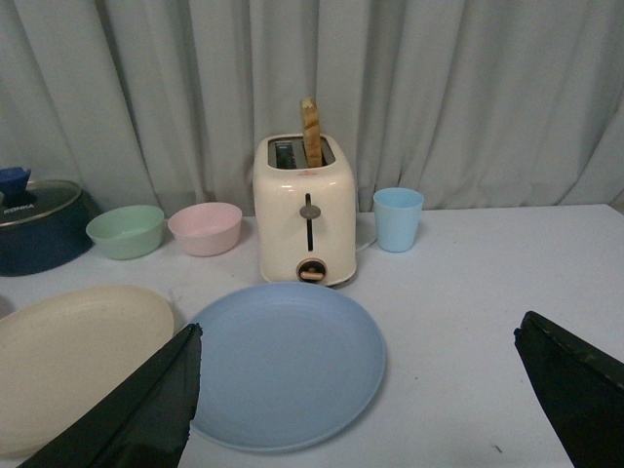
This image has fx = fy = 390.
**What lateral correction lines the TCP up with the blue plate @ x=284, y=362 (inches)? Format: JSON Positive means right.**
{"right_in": -1.6}

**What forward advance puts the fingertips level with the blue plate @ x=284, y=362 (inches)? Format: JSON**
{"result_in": 8.8}

